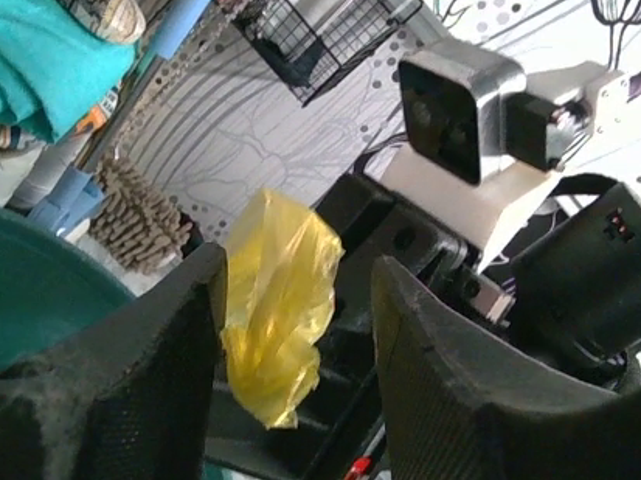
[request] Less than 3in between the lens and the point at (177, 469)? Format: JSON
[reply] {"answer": false}
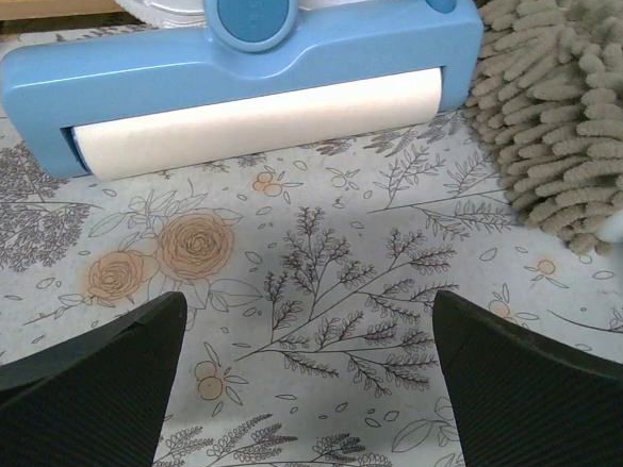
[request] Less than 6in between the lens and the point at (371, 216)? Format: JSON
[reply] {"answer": false}
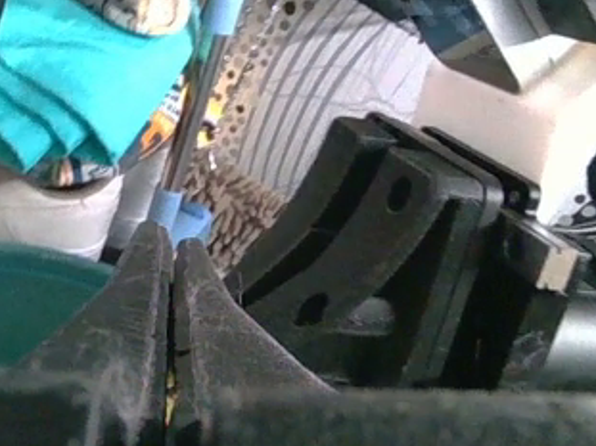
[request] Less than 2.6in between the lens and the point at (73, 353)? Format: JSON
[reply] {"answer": false}
